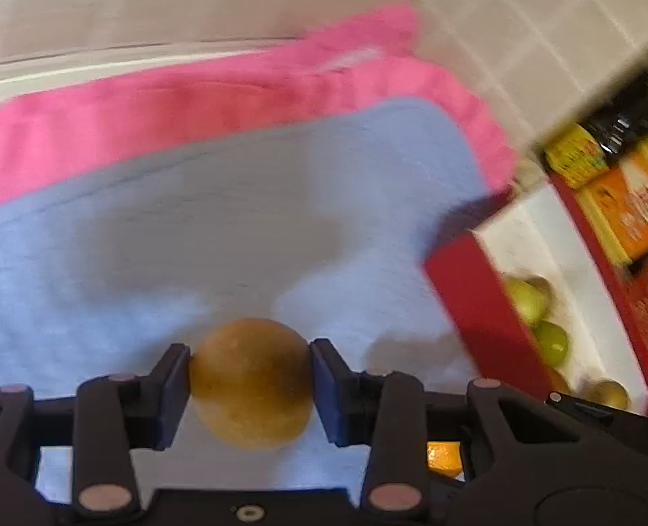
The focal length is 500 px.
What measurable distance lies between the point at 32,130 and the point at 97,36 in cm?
7.3

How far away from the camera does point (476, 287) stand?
15.46 inches

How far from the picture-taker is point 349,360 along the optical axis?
1.089 feet

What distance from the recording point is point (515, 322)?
37.4 centimetres

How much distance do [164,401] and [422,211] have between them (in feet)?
1.27

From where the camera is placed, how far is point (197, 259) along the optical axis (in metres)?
0.29

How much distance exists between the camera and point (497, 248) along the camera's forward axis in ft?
1.62

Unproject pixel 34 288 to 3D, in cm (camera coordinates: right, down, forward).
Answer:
(-14.7, 1.5, 22.4)

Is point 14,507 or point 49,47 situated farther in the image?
point 49,47

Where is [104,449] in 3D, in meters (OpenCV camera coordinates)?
(-0.034, 0.030, 0.070)

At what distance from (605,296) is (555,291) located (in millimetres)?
66

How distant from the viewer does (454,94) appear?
1.599ft

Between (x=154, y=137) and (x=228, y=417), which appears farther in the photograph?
(x=154, y=137)

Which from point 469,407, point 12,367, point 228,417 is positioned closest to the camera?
point 469,407

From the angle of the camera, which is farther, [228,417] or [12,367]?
[12,367]

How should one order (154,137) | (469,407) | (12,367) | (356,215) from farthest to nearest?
(356,215) → (154,137) → (12,367) → (469,407)

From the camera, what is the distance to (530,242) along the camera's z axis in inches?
21.02

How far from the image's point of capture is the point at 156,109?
301 millimetres

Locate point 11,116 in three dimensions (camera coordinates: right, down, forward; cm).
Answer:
(-17.9, -8.5, 23.7)

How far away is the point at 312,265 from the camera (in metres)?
0.35

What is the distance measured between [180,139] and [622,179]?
0.65 m

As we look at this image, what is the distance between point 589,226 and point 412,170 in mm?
224

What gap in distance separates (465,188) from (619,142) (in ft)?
1.16
